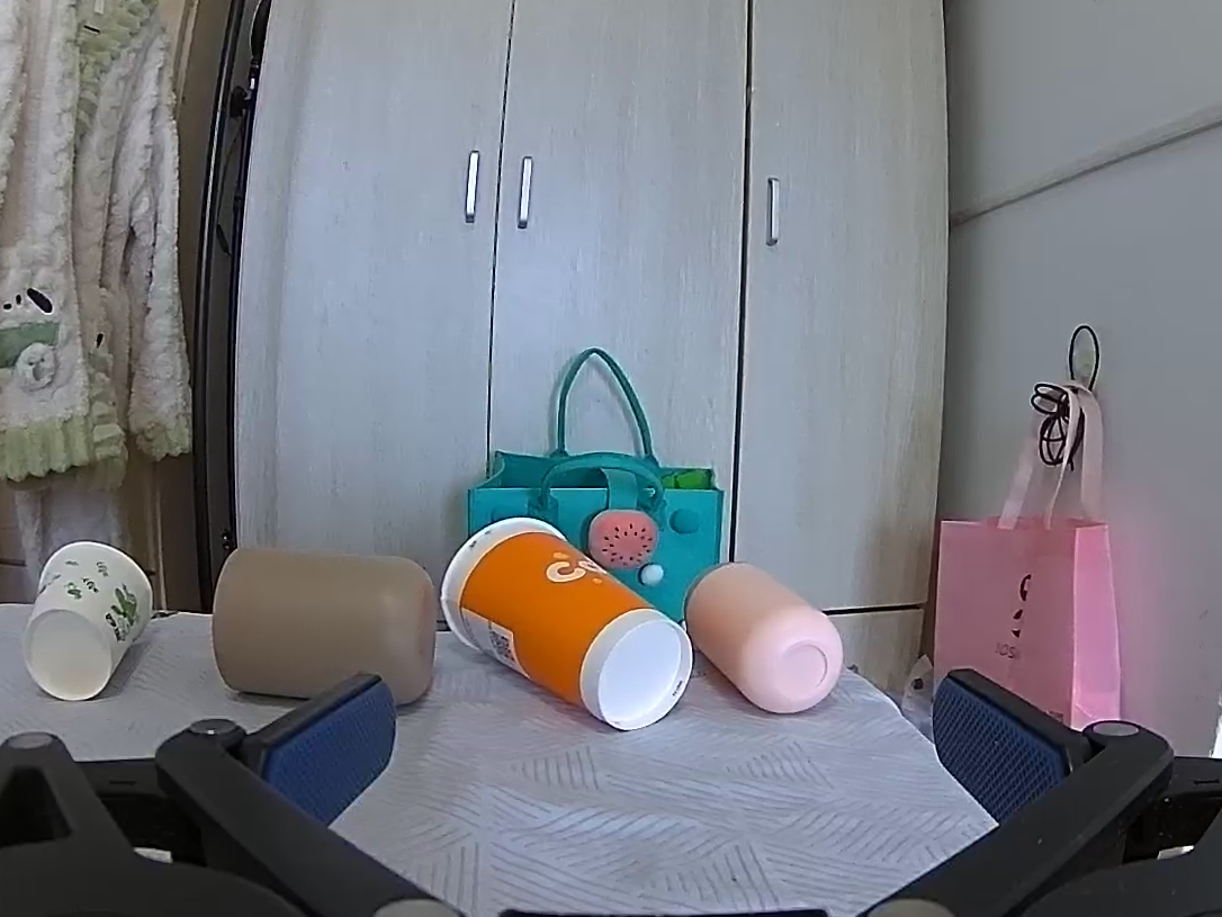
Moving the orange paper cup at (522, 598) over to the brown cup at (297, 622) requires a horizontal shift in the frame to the left.
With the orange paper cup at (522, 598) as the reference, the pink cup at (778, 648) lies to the right in the picture.
